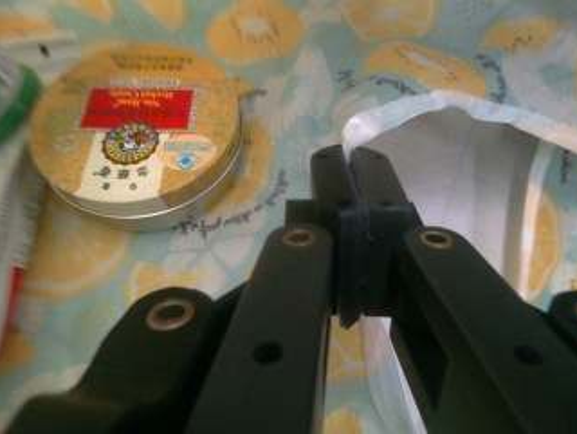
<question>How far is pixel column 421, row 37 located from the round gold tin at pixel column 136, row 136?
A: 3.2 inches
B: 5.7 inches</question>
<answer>B</answer>
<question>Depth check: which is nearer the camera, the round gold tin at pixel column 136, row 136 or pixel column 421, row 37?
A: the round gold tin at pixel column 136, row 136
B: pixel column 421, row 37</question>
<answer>A</answer>
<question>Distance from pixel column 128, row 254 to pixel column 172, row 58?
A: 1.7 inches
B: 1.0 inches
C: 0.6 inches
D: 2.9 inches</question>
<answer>D</answer>
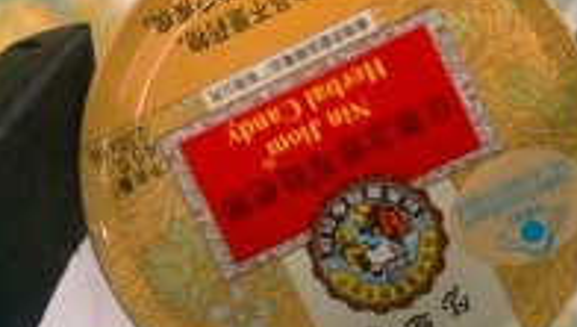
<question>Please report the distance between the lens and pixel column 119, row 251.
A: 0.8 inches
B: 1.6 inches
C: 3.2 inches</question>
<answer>C</answer>
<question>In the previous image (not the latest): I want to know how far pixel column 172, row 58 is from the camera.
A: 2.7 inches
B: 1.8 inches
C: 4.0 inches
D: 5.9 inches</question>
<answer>D</answer>
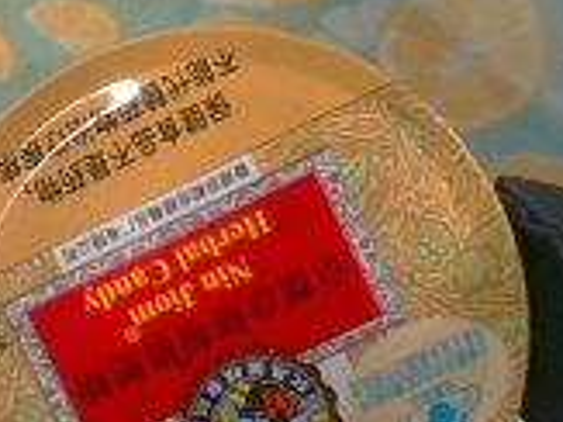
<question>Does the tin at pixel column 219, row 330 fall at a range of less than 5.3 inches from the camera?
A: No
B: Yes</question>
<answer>B</answer>
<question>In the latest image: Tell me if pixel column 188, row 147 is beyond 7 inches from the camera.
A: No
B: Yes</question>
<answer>A</answer>
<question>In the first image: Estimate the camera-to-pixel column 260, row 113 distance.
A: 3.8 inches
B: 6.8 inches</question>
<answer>B</answer>
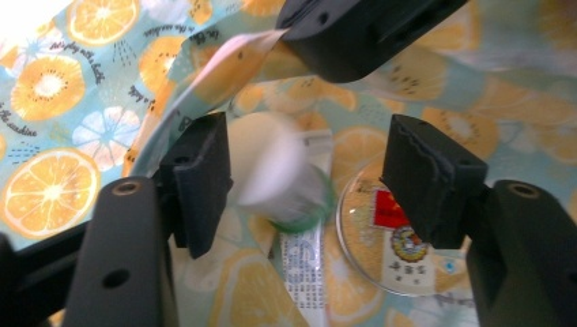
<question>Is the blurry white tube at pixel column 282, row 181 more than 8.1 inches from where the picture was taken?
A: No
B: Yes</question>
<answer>A</answer>
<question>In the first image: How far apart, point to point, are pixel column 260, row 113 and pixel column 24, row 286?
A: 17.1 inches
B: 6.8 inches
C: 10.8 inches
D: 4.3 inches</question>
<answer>D</answer>
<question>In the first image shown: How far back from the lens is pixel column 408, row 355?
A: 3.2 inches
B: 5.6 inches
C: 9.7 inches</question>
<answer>A</answer>
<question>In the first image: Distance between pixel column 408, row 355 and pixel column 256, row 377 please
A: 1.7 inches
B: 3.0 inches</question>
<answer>A</answer>
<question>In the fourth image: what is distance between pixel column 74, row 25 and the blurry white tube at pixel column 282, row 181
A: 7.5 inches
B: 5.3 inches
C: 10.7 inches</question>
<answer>A</answer>
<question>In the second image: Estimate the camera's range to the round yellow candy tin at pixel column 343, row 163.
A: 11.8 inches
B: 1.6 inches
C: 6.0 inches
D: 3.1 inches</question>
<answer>D</answer>
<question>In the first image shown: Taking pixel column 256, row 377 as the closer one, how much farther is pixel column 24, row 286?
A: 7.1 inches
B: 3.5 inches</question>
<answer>B</answer>
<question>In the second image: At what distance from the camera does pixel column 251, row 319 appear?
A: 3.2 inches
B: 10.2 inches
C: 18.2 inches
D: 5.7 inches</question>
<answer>A</answer>
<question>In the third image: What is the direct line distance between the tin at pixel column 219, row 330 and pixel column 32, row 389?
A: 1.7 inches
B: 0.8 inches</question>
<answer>B</answer>
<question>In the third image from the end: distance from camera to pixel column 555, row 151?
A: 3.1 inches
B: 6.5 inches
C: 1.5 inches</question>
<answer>A</answer>
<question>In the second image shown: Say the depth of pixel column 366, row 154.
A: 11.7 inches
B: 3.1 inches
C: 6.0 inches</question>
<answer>B</answer>
